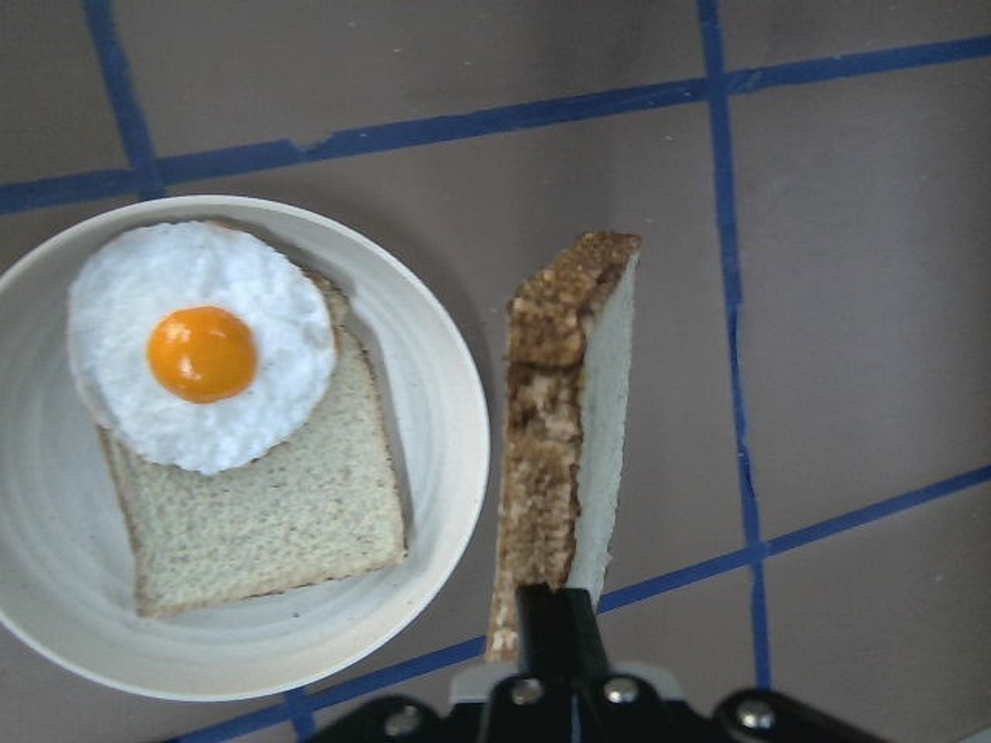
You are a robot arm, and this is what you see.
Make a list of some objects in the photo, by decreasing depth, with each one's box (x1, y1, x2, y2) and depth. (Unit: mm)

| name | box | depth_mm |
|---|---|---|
| white plate | [0, 197, 489, 700] | 276 |
| fried egg | [68, 221, 336, 475] | 252 |

